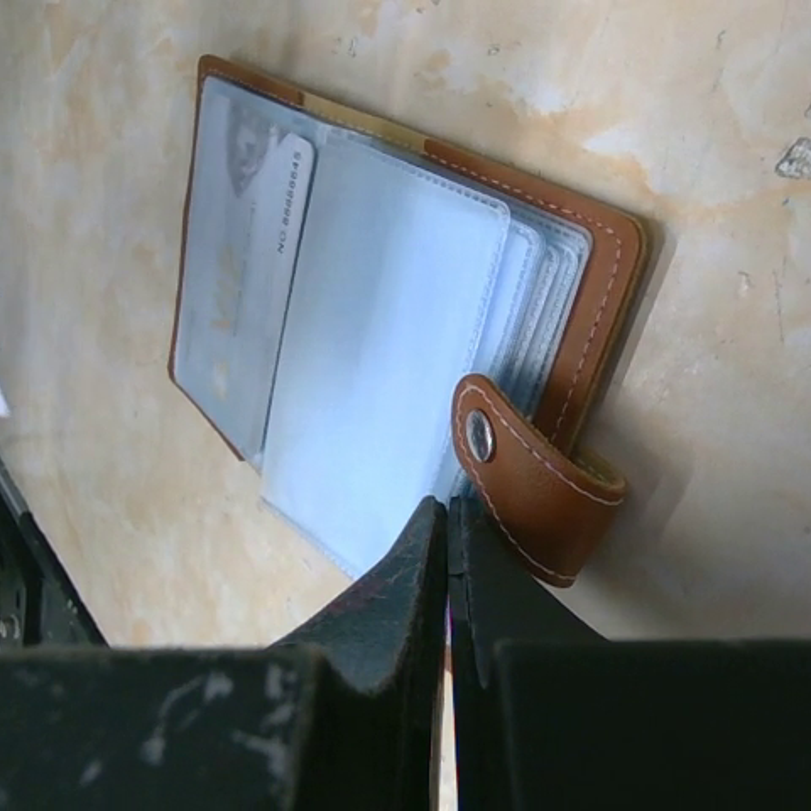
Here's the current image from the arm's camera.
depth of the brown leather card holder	12.3 cm
